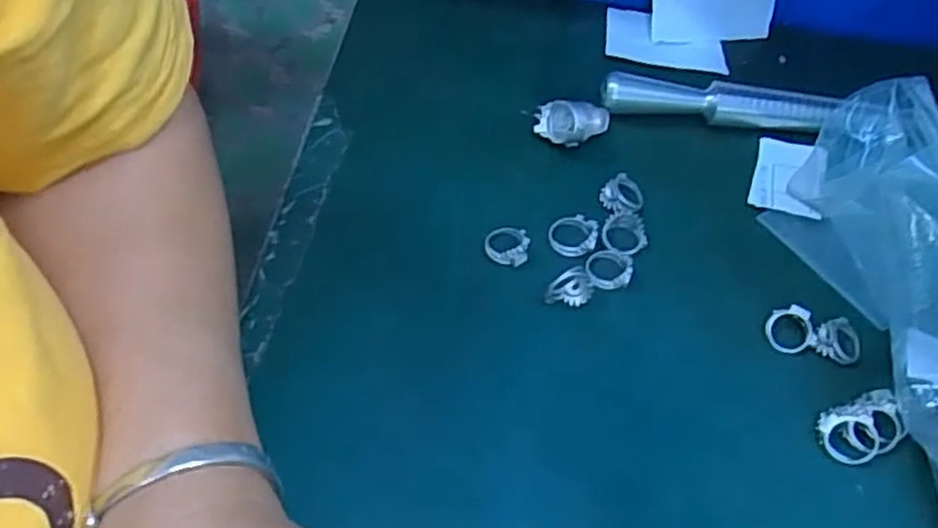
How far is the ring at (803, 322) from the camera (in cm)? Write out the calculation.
Edge pixels: (763, 332), (814, 332)
True size ≈ 2.3 cm
Size in the image = 814 − 763 = 51 px
Focal length ≈ 720 px
Distance from the camera = focal length × true size ÷ size in the image = 720 × 2.3 ÷ 51 = 32.5 cm
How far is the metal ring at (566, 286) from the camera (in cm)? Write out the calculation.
Edge pixels: (546, 289), (593, 289)
True size ≈ 2.2 cm
Size in the image = 593 − 546 = 47 px
Distance from the camera = focal length × true size ÷ size in the image = 720 × 2.2 ÷ 47 = 33.7 cm
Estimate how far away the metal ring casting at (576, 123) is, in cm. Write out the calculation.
Edge pixels: (533, 116), (609, 123)
True size ≈ 4.1 cm
Size in the image = √((609 − 533)² + (123 − 116)²) = 76 px
Distance from the camera = focal length × true size ÷ size in the image = 720 × 4.1 ÷ 76 = 38.8 cm
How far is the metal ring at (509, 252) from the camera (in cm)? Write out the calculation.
Edge pixels: (483, 246), (529, 246)
True size ≈ 2.2 cm
Size in the image = 529 − 483 = 46 px
Distance from the camera = focal length × true size ÷ size in the image = 720 × 2.2 ÷ 46 = 34.4 cm
